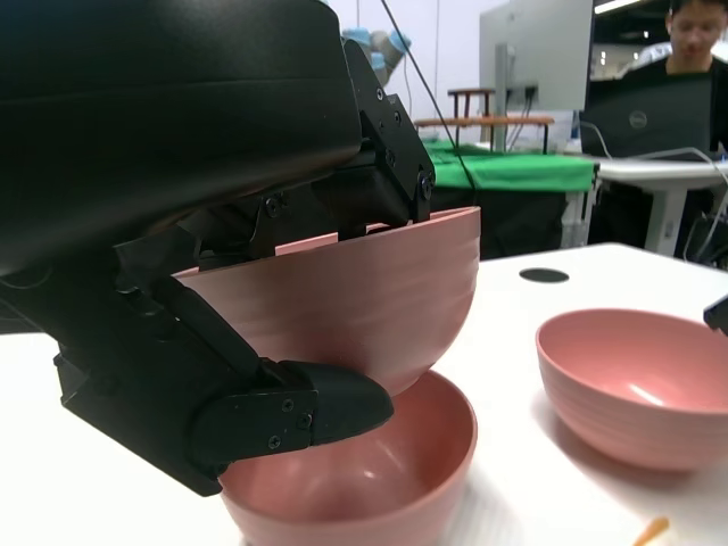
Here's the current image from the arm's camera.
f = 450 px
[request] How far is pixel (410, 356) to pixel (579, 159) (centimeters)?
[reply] 106.3
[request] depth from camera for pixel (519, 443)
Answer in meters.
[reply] 0.267
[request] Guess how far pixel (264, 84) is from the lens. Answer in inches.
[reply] 2.7
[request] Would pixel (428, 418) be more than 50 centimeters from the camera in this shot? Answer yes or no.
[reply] No
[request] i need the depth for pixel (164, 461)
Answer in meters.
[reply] 0.087
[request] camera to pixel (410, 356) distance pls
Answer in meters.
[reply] 0.138
